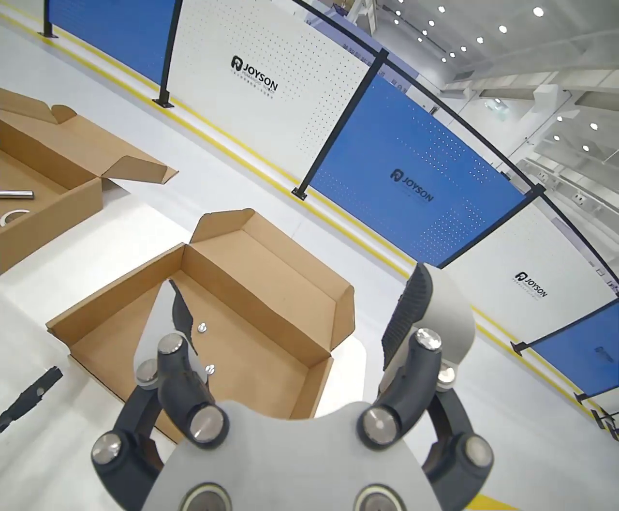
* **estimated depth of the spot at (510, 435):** 1.38 meters
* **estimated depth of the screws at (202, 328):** 0.37 meters
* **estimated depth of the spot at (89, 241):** 0.38 meters
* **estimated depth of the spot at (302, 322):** 0.43 meters
